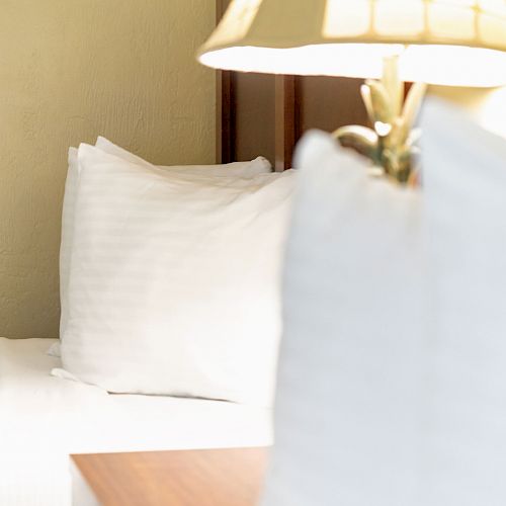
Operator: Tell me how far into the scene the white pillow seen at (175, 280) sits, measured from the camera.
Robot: I'd say 3.33 meters.
